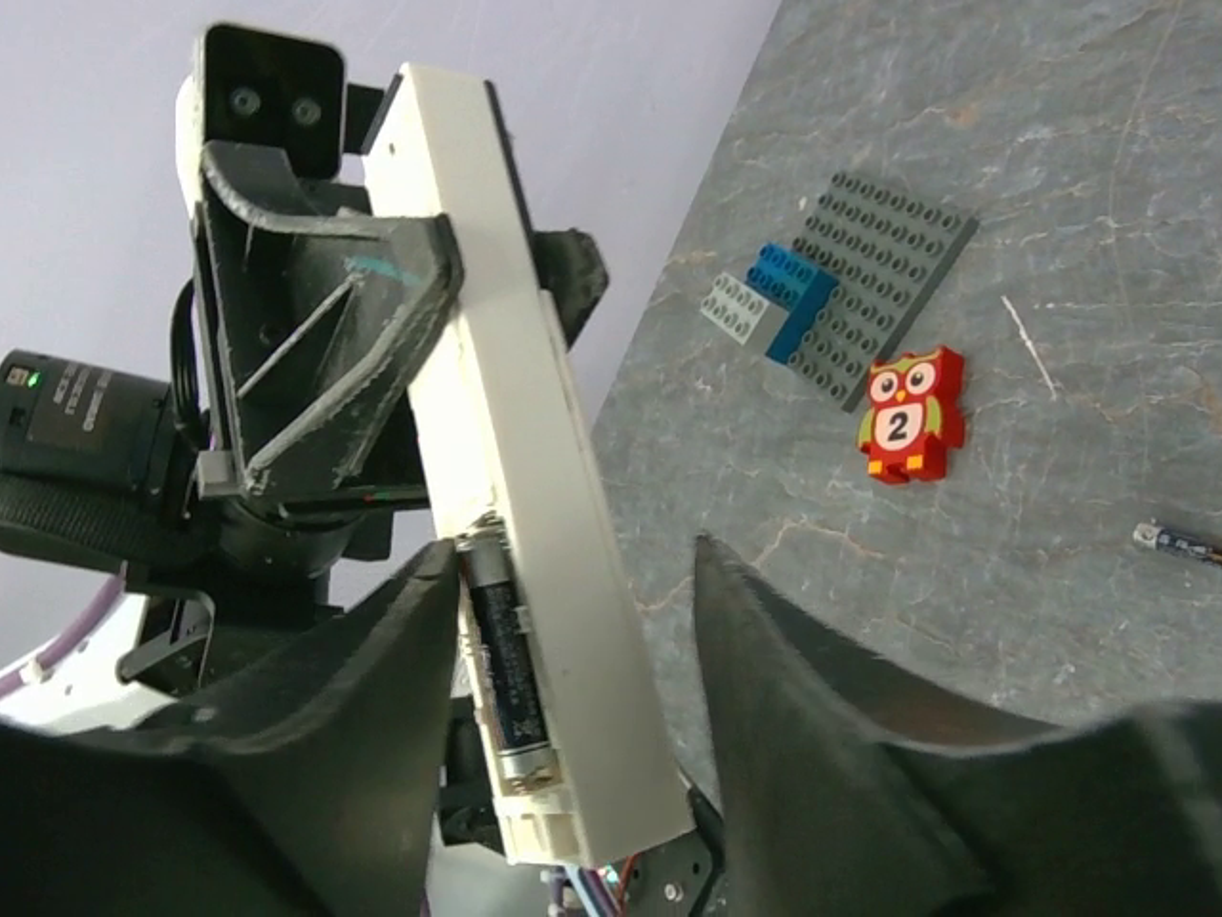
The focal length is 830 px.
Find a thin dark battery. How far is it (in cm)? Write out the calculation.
Location: (529, 759)
Endpoints: (477, 530), (532, 785)
Size in the image = sqrt((532 - 477)^2 + (785 - 530)^2) = 261 px
Real size: about 4.5 cm
Depth = focal length * real size / size in the image = 830 * 4.5 / 261 = 14.3 cm
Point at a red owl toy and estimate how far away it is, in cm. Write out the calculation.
Location: (911, 428)
Endpoints: (863, 415), (961, 415)
Size in the image = 961 - 863 = 98 px
Real size: about 5.1 cm
Depth = focal length * real size / size in the image = 830 * 5.1 / 98 = 43.2 cm
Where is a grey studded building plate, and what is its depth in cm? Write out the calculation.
Location: (883, 237)
Endpoints: (794, 369), (909, 195)
Size in the image = sqrt((909 - 794)^2 + (369 - 195)^2) = 209 px
Real size: about 12.3 cm
Depth = focal length * real size / size in the image = 830 * 12.3 / 209 = 48.8 cm
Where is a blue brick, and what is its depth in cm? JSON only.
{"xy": [787, 277], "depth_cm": 53.8}
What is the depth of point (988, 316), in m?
0.44
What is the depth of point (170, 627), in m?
0.32
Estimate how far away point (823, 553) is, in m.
0.48
